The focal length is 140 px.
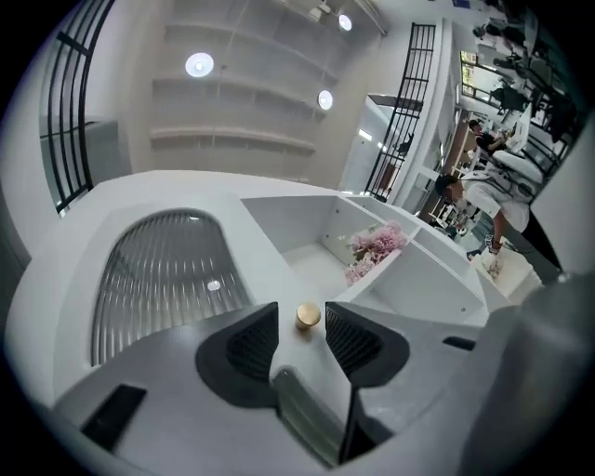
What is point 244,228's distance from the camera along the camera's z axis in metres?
0.207

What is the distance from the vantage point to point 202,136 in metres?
2.918

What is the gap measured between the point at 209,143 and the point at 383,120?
639.6cm

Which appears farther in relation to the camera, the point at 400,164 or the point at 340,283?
the point at 400,164

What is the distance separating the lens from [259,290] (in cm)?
13.1

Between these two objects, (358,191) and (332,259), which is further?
(358,191)

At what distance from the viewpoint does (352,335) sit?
2.90 inches

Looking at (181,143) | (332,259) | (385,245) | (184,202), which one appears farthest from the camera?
(181,143)

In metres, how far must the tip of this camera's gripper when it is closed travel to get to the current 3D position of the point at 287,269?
0.058

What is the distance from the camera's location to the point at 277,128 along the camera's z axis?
3.951 metres

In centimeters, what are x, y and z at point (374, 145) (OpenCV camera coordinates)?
(299.2, -364.5, 465.8)

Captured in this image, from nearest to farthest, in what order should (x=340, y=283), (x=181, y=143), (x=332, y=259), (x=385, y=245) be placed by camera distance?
(x=385, y=245) < (x=340, y=283) < (x=332, y=259) < (x=181, y=143)

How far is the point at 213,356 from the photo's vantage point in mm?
42

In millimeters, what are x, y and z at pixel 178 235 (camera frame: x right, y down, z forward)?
(-172, -1, 164)

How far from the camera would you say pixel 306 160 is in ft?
17.439

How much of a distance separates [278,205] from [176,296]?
1.130 ft

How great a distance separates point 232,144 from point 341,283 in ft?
15.648

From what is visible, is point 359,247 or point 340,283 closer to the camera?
point 359,247

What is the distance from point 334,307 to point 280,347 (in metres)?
0.053

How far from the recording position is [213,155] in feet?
11.222

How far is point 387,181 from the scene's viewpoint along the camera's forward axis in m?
3.943

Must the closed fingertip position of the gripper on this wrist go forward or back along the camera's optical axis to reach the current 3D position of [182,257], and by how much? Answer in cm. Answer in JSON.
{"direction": "forward", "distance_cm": 2.8}

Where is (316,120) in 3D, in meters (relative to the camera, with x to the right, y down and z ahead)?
(0.635, -4.315, 4.325)

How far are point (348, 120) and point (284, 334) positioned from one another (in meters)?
6.094

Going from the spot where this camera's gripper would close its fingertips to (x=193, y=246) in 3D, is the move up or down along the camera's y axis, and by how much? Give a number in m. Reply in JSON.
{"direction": "up", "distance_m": 0.040}

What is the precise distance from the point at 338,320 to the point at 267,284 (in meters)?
0.079

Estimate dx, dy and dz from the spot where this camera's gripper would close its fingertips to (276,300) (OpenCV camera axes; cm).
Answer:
(-3.0, 0.8, 1.6)
